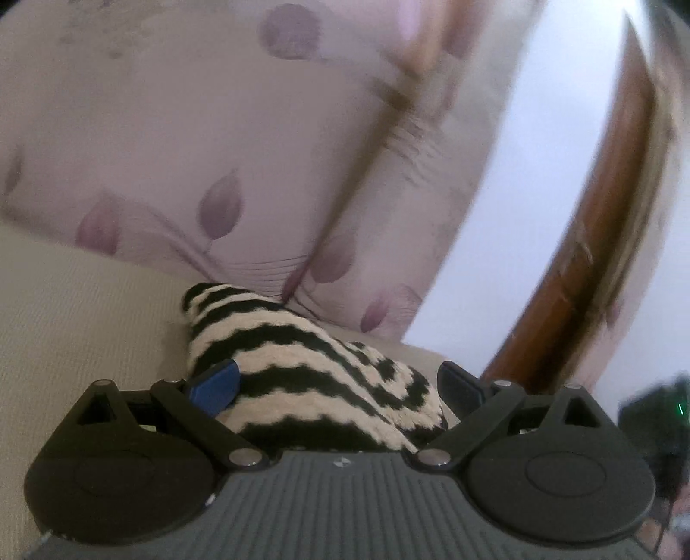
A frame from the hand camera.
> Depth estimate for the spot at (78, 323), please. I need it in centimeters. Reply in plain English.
Somewhere near 21 cm.
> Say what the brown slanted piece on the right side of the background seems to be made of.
It seems to be made of wood.
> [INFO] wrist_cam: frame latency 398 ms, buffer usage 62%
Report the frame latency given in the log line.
398 ms
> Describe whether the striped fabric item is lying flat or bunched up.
Bunched up
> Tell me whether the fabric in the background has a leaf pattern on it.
Yes, it does
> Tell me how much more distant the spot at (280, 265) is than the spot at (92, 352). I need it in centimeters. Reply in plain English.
About 24 cm further away.
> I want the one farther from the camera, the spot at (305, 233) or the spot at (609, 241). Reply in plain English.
Probably the spot at (609, 241).
